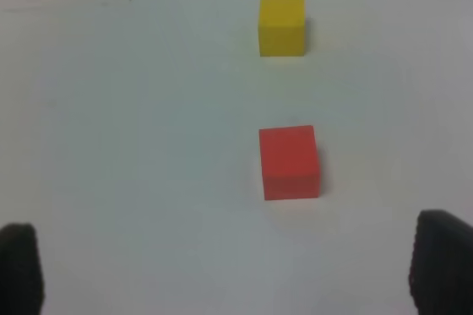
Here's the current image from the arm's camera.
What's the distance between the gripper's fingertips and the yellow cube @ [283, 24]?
34.9 centimeters in a straight line.
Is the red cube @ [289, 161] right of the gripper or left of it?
Right, no doubt.
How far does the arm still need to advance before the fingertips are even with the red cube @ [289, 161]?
22.3 centimeters along the approach axis.
